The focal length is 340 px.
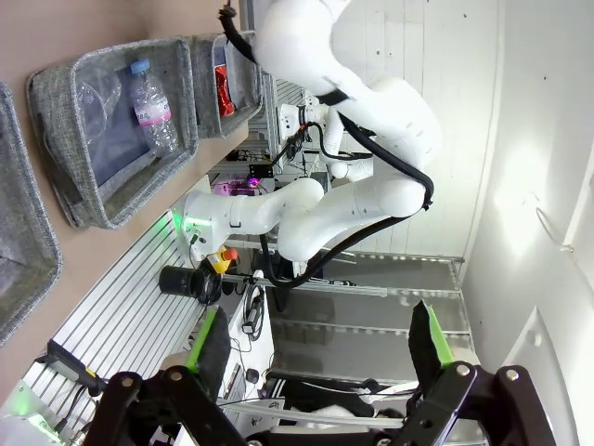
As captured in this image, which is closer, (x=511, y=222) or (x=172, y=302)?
(x=172, y=302)

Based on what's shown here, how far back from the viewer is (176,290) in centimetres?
85.7

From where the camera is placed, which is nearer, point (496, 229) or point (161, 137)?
point (161, 137)

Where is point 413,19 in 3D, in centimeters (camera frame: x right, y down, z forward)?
(109.6, -205.4, 271.7)

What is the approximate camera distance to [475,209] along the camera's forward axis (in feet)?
11.53

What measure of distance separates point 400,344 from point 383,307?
0.50 meters

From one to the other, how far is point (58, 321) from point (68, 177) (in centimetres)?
19.7

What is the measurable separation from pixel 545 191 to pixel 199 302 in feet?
7.61

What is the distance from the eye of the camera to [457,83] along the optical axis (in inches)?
114.22

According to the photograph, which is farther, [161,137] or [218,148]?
[218,148]

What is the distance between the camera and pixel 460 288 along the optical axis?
3.66m

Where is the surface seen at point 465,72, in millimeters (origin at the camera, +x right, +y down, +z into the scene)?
(1628, -1552, 2819)

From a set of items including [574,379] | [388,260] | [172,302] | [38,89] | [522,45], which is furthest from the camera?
[388,260]

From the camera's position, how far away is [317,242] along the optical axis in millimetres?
846

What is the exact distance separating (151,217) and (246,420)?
2.789 feet

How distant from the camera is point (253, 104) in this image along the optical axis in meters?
0.89

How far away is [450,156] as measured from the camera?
3.30m

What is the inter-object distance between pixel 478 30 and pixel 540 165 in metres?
1.56

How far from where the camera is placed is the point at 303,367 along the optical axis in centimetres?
293.9

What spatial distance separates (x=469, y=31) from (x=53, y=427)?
149.09 inches

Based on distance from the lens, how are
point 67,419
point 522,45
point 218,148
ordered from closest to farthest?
point 67,419, point 218,148, point 522,45

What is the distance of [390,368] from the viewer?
2.85 metres

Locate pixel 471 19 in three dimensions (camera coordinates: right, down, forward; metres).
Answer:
(1.657, -2.043, 2.519)
